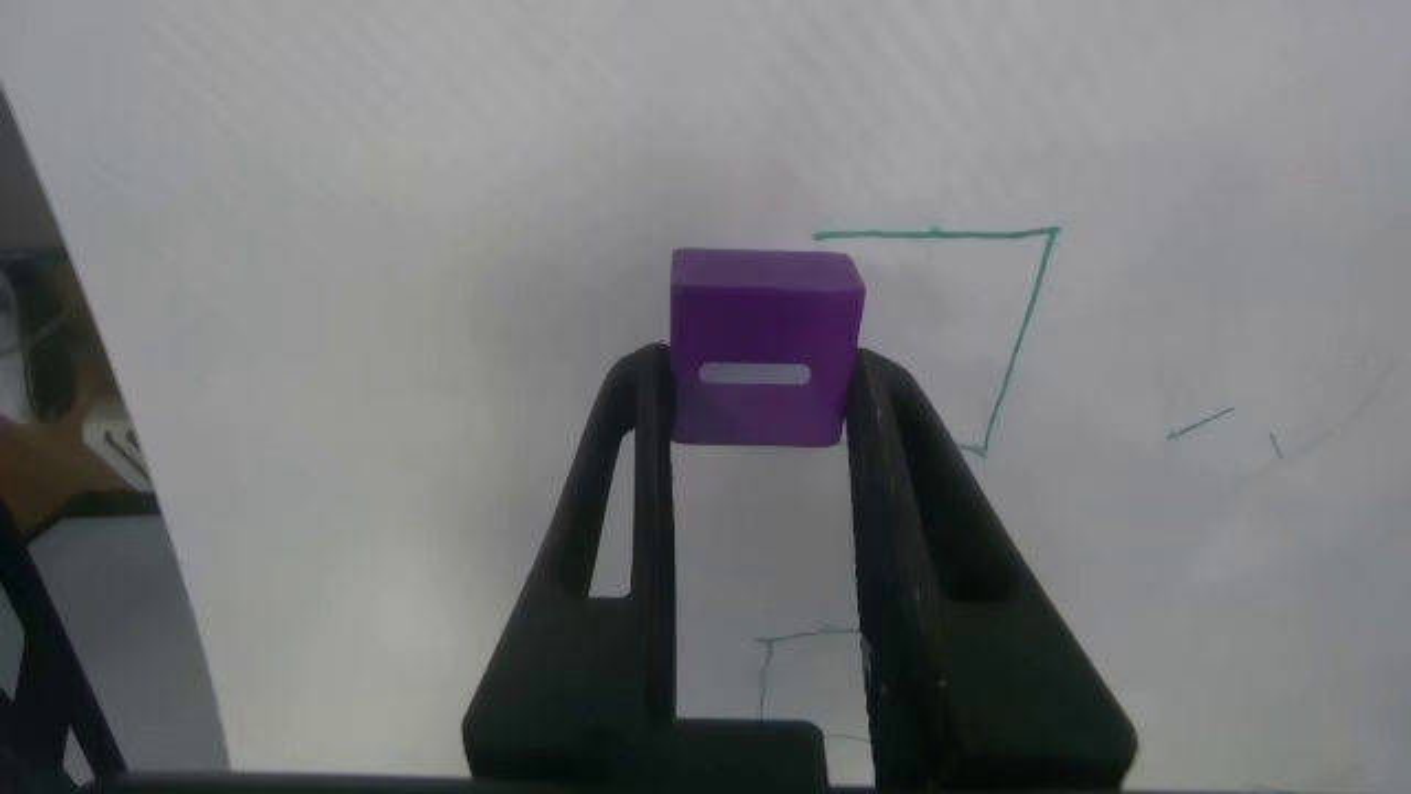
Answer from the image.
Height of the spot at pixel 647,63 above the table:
0 millimeters
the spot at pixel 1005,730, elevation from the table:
97 millimeters
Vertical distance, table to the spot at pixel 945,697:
94 millimeters
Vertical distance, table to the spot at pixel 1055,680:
91 millimeters
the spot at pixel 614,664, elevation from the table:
90 millimeters
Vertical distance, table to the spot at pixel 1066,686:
92 millimeters
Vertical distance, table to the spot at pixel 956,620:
85 millimeters
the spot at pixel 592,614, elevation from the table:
84 millimeters
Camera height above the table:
139 millimeters
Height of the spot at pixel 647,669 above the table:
91 millimeters
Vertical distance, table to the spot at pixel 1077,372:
0 millimeters
